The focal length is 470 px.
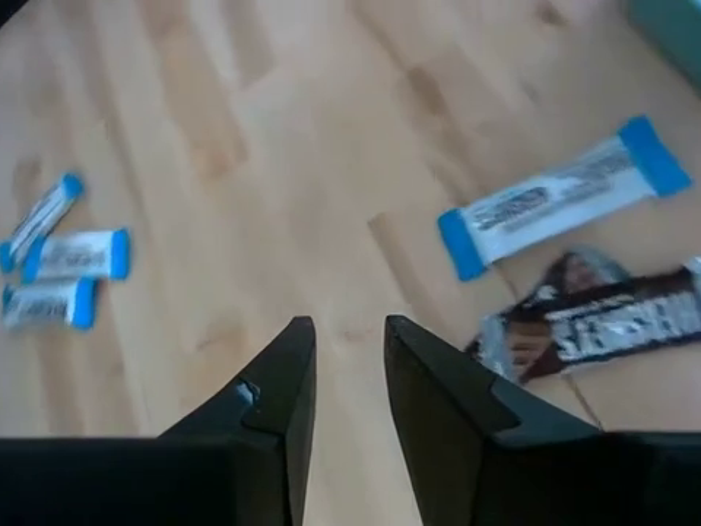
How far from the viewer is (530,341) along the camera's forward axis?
184 millimetres

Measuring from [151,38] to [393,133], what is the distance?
0.23 m

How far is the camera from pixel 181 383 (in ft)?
0.88

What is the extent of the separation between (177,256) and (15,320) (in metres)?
0.14

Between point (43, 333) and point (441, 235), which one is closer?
point (441, 235)

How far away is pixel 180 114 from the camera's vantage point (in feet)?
1.05

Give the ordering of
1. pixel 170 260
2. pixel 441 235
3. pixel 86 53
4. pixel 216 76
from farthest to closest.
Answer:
pixel 86 53 > pixel 216 76 > pixel 170 260 > pixel 441 235

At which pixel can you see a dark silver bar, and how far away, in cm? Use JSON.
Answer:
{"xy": [611, 325], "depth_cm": 18.2}

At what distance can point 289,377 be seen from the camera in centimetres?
7.5

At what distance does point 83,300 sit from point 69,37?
0.26 metres

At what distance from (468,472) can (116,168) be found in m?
0.34

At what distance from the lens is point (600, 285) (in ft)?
0.63

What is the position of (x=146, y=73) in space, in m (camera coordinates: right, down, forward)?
(-0.154, -0.142, 0.345)

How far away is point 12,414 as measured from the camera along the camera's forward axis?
1.045 feet

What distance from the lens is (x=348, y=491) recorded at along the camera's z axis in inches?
8.63

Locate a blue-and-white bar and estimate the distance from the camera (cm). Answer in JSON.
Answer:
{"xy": [567, 197], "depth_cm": 20.2}

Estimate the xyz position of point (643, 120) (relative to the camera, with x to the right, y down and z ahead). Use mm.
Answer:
(118, -58, 200)

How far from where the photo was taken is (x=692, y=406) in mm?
180

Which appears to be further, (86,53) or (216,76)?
(86,53)
